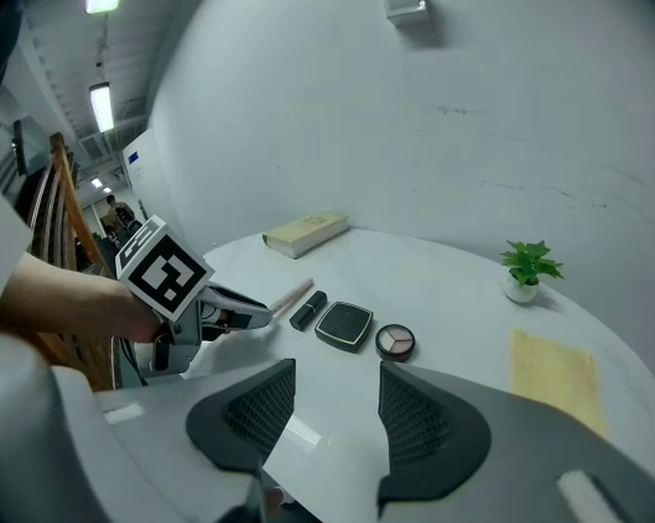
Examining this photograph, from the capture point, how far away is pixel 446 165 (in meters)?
0.355

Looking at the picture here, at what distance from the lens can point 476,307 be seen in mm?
244

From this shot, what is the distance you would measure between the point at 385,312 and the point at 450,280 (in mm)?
155

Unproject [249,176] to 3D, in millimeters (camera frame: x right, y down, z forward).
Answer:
(-372, -407, 830)

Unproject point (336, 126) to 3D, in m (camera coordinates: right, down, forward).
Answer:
(0.019, -0.382, 0.472)

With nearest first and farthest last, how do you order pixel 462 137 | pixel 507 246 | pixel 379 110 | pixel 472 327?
pixel 472 327, pixel 462 137, pixel 507 246, pixel 379 110

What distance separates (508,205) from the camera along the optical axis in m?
0.302

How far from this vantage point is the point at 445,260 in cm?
37.2

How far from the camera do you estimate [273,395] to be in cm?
7.0

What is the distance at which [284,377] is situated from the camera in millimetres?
81

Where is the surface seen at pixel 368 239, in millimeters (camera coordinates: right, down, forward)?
(113, -63, 512)

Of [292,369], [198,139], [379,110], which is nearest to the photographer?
[292,369]

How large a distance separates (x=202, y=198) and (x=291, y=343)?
1589 millimetres

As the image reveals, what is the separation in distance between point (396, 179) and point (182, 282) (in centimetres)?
48.7

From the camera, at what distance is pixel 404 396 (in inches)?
2.63

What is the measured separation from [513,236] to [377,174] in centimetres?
37.4

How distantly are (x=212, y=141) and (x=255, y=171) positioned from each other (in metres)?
0.471

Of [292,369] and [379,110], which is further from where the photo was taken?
[379,110]

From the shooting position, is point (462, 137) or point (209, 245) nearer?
point (462, 137)

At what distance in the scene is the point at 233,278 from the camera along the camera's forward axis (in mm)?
434

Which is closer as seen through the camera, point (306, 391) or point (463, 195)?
point (306, 391)

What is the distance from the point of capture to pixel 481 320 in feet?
0.721

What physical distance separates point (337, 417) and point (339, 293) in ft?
0.664
